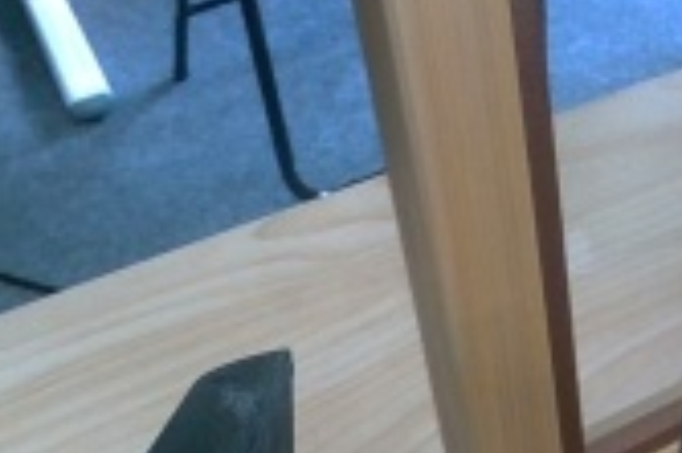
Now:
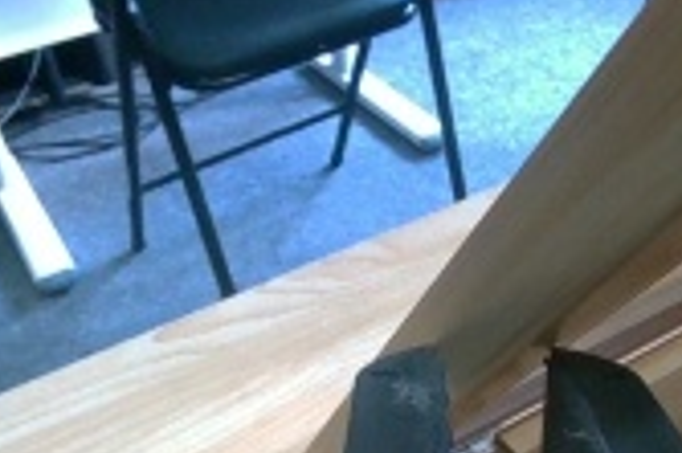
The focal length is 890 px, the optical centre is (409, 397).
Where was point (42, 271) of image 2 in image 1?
[76, 94]
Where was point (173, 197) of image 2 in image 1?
[220, 23]
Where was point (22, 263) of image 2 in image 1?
[54, 83]
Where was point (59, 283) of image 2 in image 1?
[93, 109]
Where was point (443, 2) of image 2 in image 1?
out of view
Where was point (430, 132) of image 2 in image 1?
out of view
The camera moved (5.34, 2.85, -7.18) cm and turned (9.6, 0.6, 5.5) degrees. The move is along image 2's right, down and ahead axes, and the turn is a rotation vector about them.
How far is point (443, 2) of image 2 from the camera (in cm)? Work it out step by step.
Match in image 1: out of view, so can't triangulate
Estimated depth: about 225.3 cm
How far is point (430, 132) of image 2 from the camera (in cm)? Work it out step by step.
Match in image 1: out of view, so can't triangulate
Estimated depth: about 171.2 cm
